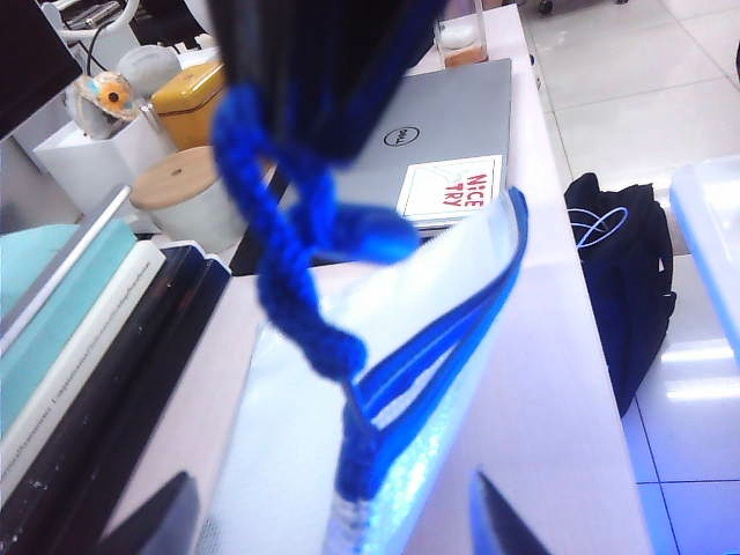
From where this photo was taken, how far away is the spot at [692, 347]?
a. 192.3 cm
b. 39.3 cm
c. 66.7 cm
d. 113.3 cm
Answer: d
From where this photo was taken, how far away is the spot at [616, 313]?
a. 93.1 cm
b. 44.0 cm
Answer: a
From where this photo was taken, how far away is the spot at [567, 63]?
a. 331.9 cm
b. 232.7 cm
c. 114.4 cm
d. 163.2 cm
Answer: b
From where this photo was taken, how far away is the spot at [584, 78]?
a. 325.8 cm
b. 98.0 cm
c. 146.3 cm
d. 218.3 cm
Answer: d
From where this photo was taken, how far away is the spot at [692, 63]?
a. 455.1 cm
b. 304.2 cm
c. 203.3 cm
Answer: c
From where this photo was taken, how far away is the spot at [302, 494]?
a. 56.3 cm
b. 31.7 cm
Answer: b
